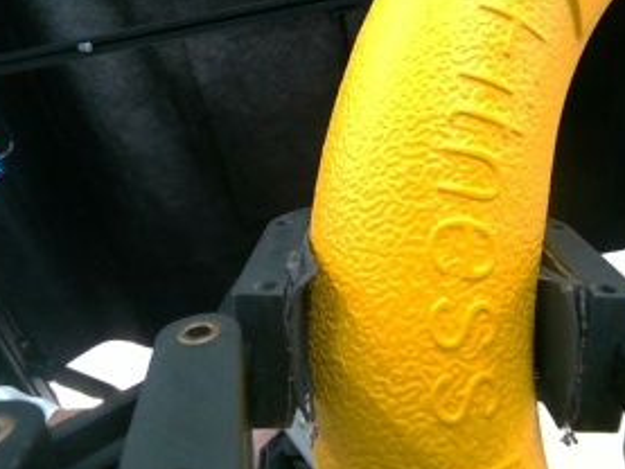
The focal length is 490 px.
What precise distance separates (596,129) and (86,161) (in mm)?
1335

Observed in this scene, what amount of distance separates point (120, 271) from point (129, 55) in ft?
1.947

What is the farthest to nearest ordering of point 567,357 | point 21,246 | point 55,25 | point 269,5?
point 21,246, point 55,25, point 269,5, point 567,357

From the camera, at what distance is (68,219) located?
1.369 meters

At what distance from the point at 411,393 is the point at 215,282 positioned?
1.378 metres

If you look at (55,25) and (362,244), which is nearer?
(362,244)

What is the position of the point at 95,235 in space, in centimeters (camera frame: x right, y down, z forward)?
(-56.9, 0.2, 138.4)

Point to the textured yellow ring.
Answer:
[436, 231]

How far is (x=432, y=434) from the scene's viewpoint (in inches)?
2.95

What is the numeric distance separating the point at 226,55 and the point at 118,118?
12.10 inches

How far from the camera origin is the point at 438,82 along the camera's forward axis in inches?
2.90

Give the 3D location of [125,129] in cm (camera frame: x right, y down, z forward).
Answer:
(-44.5, -25.4, 123.5)

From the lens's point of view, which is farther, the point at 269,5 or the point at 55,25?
the point at 55,25

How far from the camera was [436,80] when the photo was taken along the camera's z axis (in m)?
0.074

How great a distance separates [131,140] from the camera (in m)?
1.248

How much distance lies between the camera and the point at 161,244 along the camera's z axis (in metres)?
1.379

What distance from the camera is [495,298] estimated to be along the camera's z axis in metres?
0.074

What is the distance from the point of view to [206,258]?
1387 millimetres
